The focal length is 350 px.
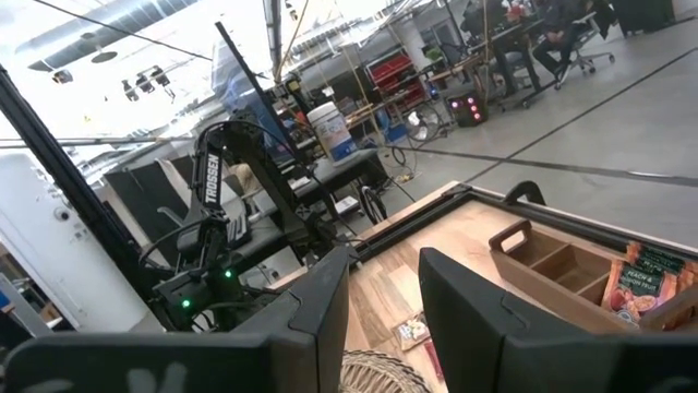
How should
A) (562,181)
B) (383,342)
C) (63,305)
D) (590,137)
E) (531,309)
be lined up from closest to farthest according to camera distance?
(531,309) → (383,342) → (562,181) → (590,137) → (63,305)

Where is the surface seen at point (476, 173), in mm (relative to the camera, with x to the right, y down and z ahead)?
(1233, -248, 3451)

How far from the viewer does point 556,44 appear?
4306mm

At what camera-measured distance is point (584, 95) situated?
390.0 centimetres

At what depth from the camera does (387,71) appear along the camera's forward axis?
4.51 m

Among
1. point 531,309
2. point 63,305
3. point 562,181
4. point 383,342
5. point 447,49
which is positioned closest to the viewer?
point 531,309

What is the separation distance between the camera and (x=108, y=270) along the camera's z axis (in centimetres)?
361.5

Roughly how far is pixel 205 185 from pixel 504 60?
4.73 metres

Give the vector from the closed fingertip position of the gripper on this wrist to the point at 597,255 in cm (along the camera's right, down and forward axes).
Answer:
(28.4, 5.0, 30.9)

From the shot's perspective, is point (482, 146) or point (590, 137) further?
point (482, 146)

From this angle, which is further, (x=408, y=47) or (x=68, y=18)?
(x=408, y=47)

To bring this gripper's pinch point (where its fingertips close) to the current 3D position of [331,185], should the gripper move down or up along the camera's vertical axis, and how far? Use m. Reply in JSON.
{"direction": "up", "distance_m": 0.065}

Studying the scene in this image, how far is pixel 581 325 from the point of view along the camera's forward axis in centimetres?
38.7

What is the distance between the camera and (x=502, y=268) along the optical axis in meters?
0.52

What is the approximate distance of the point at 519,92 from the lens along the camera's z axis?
14.833 feet

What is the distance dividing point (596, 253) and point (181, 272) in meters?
0.58

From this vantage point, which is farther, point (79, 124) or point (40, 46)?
point (79, 124)

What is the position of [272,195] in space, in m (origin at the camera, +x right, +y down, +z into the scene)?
(-0.165, -0.005, 0.752)

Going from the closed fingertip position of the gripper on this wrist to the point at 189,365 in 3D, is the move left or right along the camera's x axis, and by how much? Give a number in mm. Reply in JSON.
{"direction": "left", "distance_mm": 27}

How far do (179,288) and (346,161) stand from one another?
82.3cm

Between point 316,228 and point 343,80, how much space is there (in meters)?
3.97

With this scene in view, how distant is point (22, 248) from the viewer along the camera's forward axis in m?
3.19

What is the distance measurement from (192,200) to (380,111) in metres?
4.21

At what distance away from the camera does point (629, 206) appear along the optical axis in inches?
75.20

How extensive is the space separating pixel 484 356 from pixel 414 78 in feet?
15.84

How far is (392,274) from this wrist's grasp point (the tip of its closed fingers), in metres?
0.62

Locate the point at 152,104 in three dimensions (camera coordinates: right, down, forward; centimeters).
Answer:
(-219.4, -104.5, 390.0)
